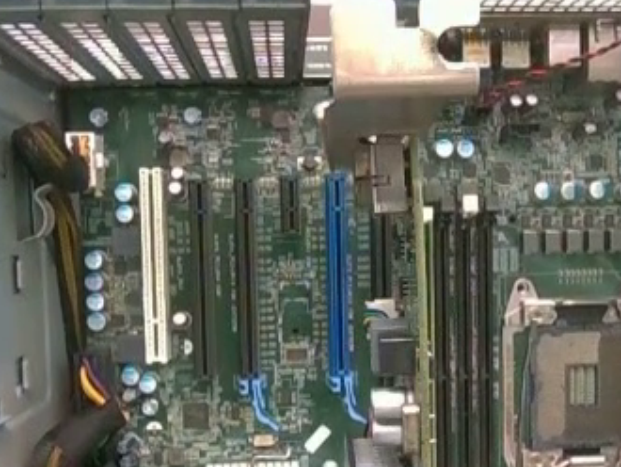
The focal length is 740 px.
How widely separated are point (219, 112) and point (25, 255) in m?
0.107

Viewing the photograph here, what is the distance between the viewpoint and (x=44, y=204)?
0.968 ft

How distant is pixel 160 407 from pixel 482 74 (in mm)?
211

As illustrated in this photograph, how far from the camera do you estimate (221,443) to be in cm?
33.7

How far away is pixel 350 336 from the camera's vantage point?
13.30 inches

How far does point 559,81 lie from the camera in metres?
0.344

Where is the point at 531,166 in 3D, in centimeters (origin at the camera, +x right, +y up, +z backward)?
(10.3, 3.1, -34.5)

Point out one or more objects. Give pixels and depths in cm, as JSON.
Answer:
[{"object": "motherboard", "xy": [288, 339], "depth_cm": 33.9}, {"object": "empty CPU socket", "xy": [578, 375], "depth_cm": 34.1}]

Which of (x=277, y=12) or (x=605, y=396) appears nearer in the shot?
(x=277, y=12)

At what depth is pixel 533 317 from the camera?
13.37 inches

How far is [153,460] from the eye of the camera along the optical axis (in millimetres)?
336

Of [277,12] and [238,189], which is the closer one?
[277,12]

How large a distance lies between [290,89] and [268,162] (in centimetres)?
3.5

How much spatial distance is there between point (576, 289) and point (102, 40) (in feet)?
0.760

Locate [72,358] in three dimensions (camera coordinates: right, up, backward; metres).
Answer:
(-0.106, -0.056, -0.330)

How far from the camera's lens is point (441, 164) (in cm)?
34.4

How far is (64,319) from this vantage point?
13.01 inches

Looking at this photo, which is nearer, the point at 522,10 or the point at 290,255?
the point at 522,10
